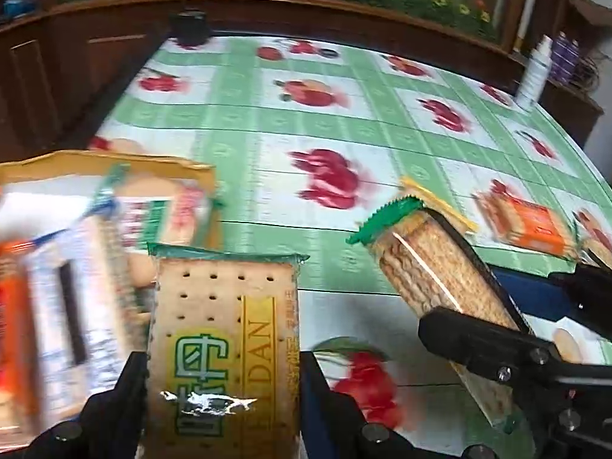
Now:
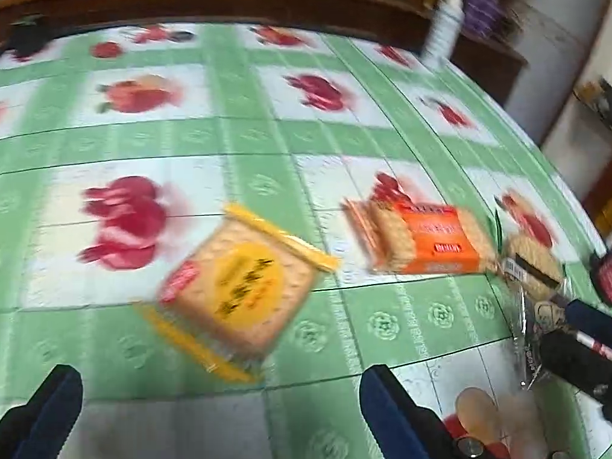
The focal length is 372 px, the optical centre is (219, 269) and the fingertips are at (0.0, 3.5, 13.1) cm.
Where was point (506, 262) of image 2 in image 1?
[581, 252]
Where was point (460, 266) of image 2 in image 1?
[551, 246]
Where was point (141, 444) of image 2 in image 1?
[364, 326]
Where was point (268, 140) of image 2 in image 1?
[416, 143]
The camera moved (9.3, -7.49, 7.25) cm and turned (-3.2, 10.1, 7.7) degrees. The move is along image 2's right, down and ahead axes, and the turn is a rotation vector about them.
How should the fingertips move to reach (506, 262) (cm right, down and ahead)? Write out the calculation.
In image 1: (581, 252)
Lens distortion: too large to triangulate
Depth by eye ≈ 23.5 cm
Right of the camera ≈ 23.2 cm
Down from the camera ≈ -0.6 cm
From the fingertips = (right, down, depth) − fingertips = (23.2, -0.6, 23.5) − (0.0, 3.5, 13.1) = (23.2, -4.1, 10.4) cm
Between the fingers? no
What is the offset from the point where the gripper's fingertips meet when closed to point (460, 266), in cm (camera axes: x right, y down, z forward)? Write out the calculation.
In image 1: (551, 246)
Lens distortion: too large to triangulate
Depth by eye ≈ 23.0 cm
Right of the camera ≈ 17.5 cm
Down from the camera ≈ -0.2 cm
From the fingertips = (right, down, depth) − fingertips = (17.5, -0.2, 23.0) − (0.0, 3.5, 13.1) = (17.5, -3.7, 9.9) cm
Between the fingers? no
